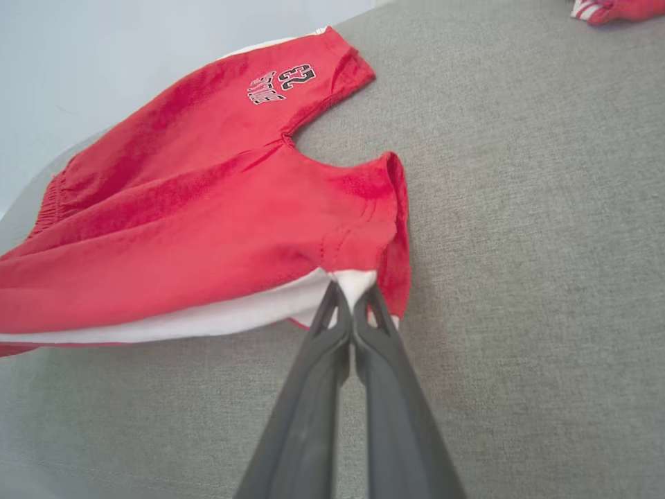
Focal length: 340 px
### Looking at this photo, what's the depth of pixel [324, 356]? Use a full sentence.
Pixel [324, 356] sits 7.5 cm from the camera.

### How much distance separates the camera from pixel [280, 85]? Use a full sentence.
Relative to the camera, pixel [280, 85] sits at a depth of 31.9 cm.

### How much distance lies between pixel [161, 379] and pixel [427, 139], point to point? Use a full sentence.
The direct distance between pixel [161, 379] and pixel [427, 139] works out to 22.7 cm.

